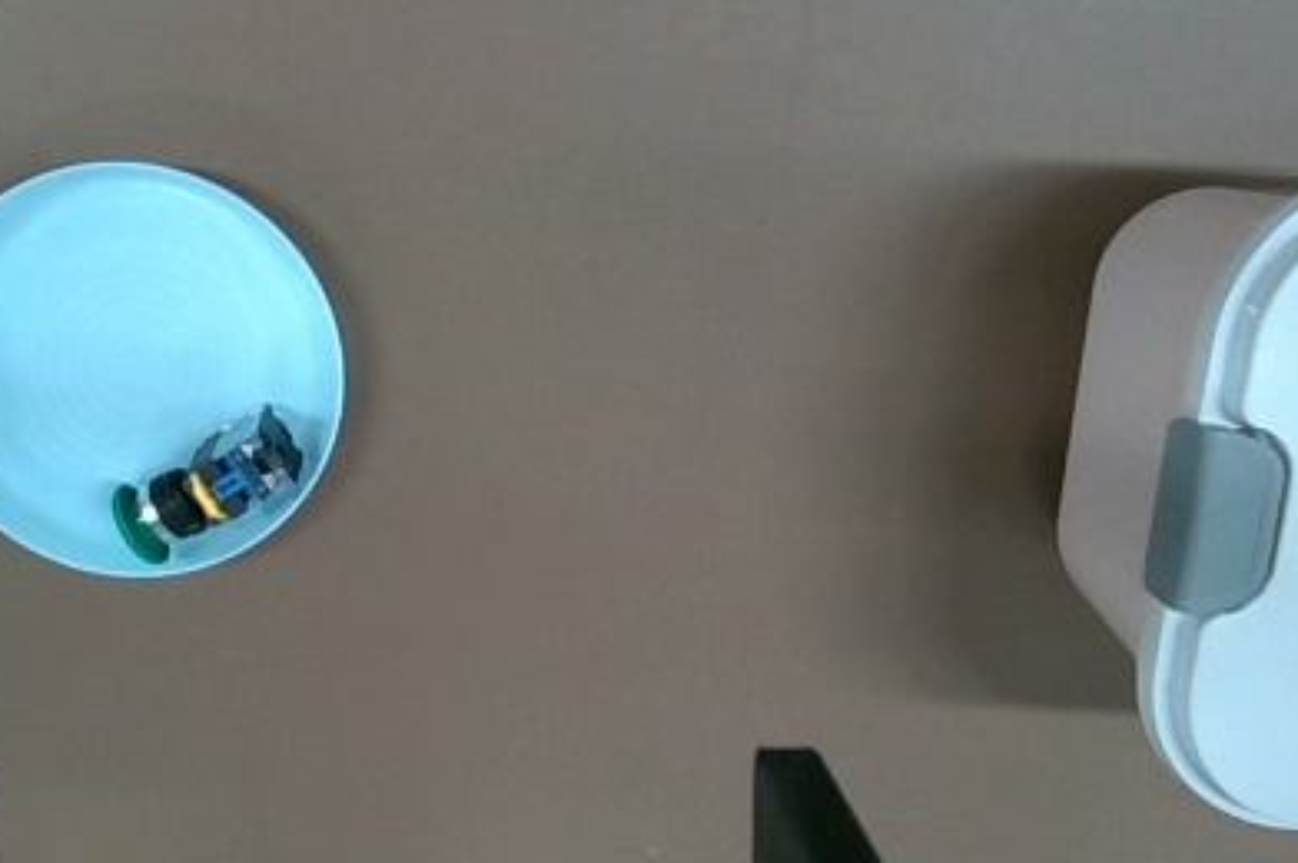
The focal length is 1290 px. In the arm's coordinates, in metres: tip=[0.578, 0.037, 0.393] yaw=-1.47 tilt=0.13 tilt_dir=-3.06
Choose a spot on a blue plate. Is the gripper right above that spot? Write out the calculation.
Blue plate: pixel (117, 310)
Going straight down, the gripper lands at: (443, 232)
Error right in the image ≈ -0.142 m
Error up in the image ≈ -0.032 m
Image right, in the arm's axes = (cos(yaw), sin(yaw)) = (cos(-1.47), sin(-1.47)) = (0.101, -0.995)
Image up, in the arm's axes = (-sin(yaw), cos(yaw)) = (0.995, 0.101)
Move = error right × image right + error up × image up = -0.142 × (0.101, -0.995) + (-0.032) × (0.995, 0.101) = (-0.046, 0.138) m
Goal = tip + move = (0.578, 0.037) + (-0.046, 0.138) = (0.532, 0.175) m
Distance to move = √((-0.046)² + 0.138²) = 0.145 m
Lined up (within 0.02 m)? 0.145 ≥ 0.02, so no
